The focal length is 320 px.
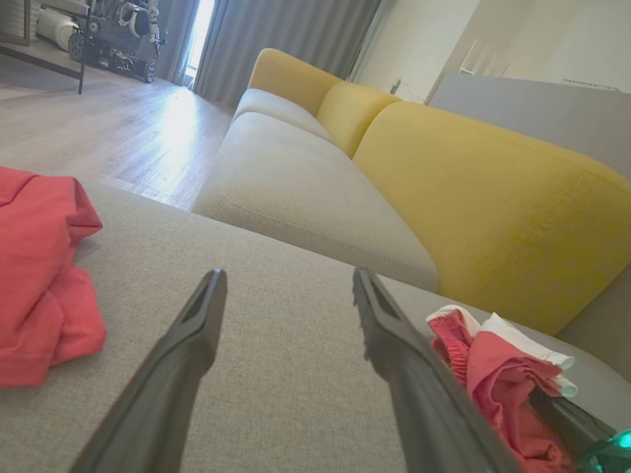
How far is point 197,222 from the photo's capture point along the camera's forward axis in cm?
41.0

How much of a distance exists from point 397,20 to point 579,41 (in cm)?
164.9

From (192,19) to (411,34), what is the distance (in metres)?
2.122

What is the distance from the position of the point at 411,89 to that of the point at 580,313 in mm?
1647

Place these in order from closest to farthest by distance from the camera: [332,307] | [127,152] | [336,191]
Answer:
[332,307] → [336,191] → [127,152]

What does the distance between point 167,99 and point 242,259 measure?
2.683m

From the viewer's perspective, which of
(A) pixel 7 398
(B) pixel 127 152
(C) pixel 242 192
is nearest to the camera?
(A) pixel 7 398

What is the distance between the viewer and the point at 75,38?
7.873 ft

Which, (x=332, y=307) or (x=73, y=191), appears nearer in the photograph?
(x=73, y=191)

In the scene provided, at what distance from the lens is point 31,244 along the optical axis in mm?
178

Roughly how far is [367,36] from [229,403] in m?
3.775

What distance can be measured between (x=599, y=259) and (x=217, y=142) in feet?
6.430

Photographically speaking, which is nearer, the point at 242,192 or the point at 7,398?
the point at 7,398

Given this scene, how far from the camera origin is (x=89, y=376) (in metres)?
0.178

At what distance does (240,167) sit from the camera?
728 millimetres

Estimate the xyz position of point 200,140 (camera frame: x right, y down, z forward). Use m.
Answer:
(-0.715, -0.597, 1.955)

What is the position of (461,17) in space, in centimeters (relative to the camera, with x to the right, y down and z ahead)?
(76.6, -115.3, 176.3)

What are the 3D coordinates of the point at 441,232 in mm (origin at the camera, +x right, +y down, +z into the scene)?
(326, -10, 867)

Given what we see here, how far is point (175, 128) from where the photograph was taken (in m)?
1.944

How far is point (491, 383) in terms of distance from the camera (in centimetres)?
25.8

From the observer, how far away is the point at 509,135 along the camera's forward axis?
0.857 m

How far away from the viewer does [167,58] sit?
3156 mm

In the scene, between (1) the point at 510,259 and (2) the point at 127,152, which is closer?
(1) the point at 510,259
